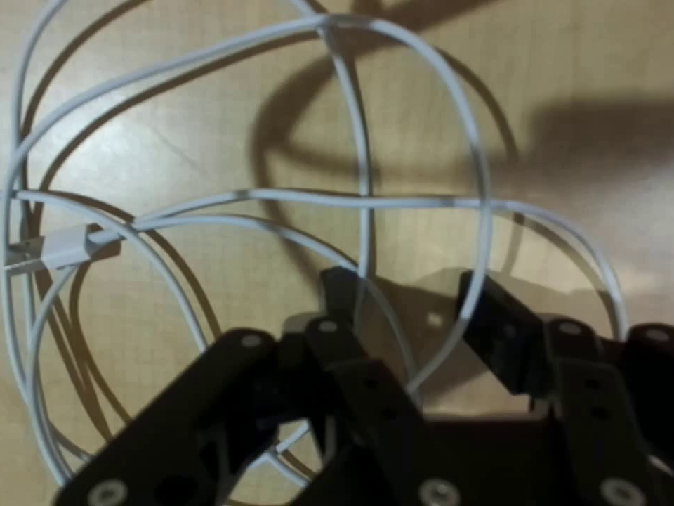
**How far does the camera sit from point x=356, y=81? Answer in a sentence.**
Looking through the camera, point x=356, y=81 is about 0.164 m away.

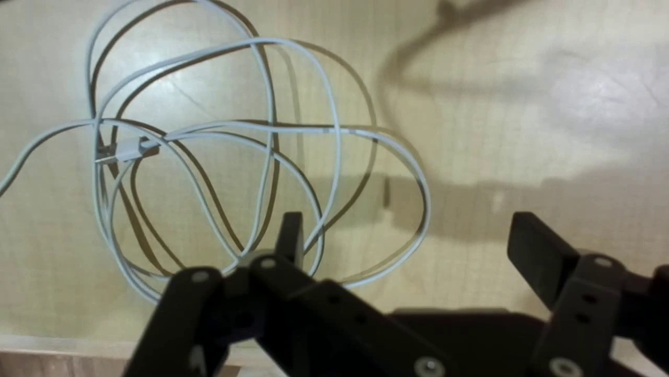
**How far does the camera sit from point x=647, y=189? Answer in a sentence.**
Looking through the camera, point x=647, y=189 is about 0.232 m away.

